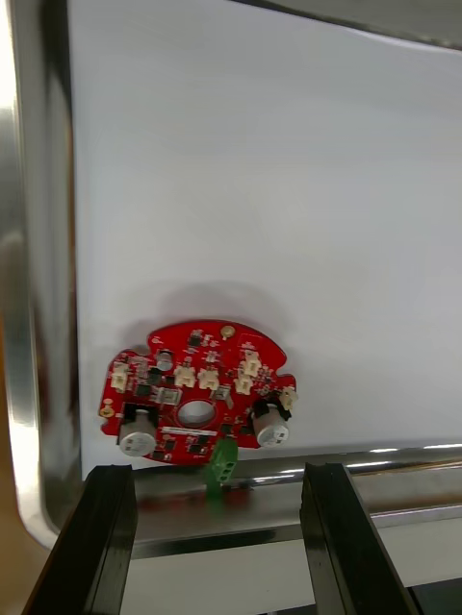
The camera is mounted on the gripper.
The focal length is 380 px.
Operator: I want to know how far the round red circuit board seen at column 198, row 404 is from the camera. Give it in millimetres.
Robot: 183 millimetres.
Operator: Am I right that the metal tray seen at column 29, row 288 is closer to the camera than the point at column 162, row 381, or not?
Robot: Yes.
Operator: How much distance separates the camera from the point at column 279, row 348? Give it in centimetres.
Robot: 17.4 centimetres.
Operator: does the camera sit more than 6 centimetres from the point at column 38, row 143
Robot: Yes.
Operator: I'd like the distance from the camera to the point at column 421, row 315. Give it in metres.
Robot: 0.203 metres.
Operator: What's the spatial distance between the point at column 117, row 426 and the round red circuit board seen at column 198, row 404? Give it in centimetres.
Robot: 3.9 centimetres.
